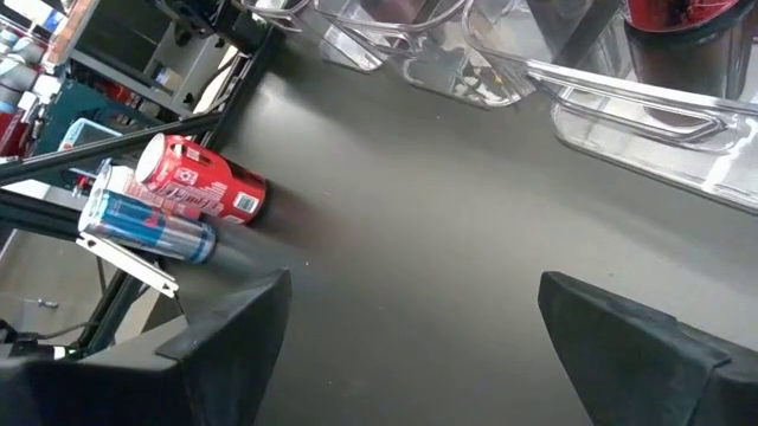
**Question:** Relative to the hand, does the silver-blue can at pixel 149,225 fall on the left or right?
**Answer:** Left.

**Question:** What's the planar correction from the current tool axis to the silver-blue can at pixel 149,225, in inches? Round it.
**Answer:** Left 11 in, down 4 in.

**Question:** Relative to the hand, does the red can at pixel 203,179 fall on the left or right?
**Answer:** Left.

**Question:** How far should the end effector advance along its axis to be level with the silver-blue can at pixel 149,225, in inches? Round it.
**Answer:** Roughly 12 in.

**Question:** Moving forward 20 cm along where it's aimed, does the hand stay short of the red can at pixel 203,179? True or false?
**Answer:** True.

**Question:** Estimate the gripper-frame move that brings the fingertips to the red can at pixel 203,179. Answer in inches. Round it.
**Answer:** Left 8 in, down 2 in, forward 11 in.

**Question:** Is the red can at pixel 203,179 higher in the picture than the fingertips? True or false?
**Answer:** True.

